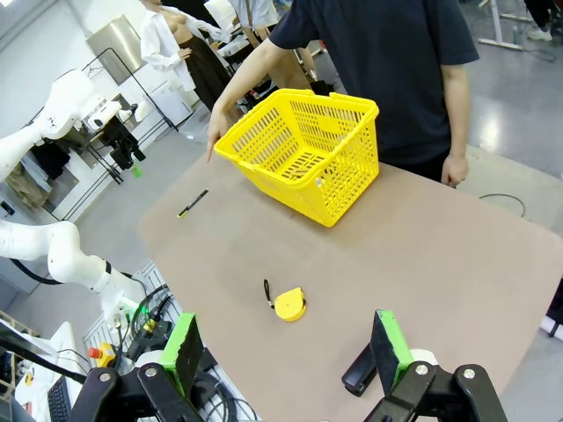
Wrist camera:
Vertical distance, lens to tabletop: 53.6 centimeters
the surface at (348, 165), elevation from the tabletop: 11.8 centimeters
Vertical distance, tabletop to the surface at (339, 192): 7.8 centimeters
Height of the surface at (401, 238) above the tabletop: 0.0 centimeters
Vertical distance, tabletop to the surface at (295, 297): 2.3 centimeters
